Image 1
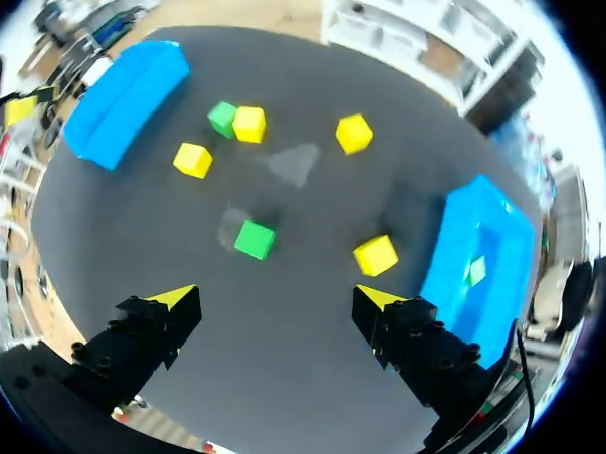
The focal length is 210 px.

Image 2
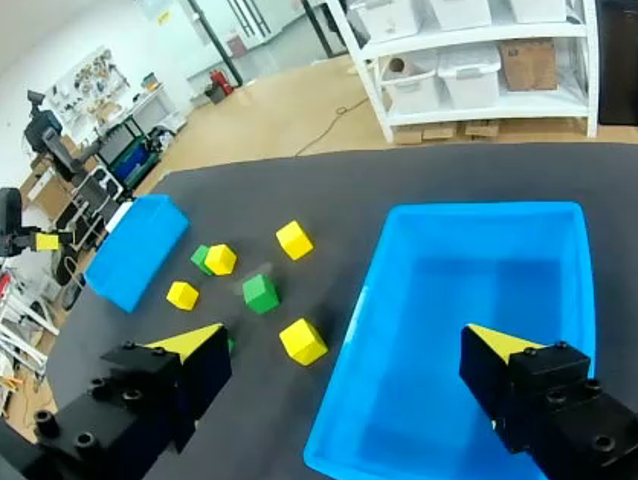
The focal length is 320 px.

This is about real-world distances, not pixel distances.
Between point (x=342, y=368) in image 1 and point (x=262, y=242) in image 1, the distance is 17 cm.
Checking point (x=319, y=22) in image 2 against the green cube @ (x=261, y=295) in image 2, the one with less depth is the green cube @ (x=261, y=295) in image 2.
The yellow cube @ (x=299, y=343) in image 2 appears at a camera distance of 29 cm.
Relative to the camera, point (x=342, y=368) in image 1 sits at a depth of 20 cm.
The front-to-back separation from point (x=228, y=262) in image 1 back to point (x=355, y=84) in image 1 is 4 cm.
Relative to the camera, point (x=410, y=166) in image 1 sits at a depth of 24 cm.
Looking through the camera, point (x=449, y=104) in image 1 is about 26 cm away.
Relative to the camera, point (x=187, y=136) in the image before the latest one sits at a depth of 24 cm.
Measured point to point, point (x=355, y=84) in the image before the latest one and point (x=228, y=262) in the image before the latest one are 30 cm apart.
